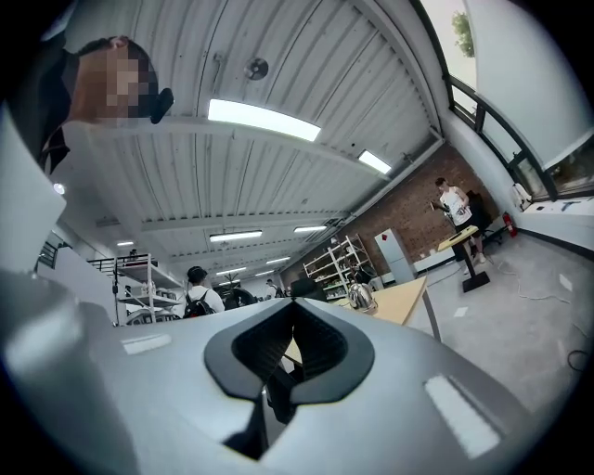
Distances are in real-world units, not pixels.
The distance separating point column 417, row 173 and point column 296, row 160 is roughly 8.5 feet.
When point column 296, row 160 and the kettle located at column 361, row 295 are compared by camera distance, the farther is point column 296, row 160.
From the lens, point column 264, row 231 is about 10.3 feet away.
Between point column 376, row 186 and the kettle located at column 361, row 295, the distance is 10.6 feet.
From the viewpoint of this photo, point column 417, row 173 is 7.6 feet away.
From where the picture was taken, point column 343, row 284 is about 11.8 feet away.
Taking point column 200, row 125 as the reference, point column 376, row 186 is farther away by 7.5 feet.
